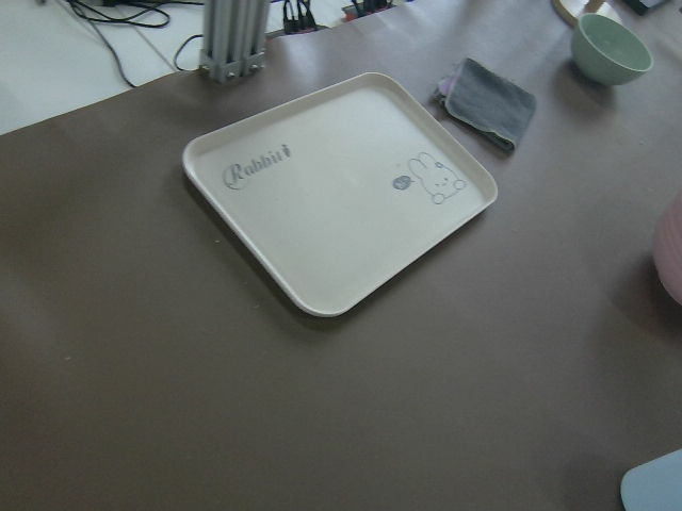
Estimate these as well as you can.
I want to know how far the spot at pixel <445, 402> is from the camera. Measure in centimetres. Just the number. 43.8
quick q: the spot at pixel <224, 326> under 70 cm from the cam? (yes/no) Yes.
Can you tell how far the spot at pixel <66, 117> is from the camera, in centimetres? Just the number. 46.3
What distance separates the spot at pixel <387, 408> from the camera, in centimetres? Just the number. 41.9
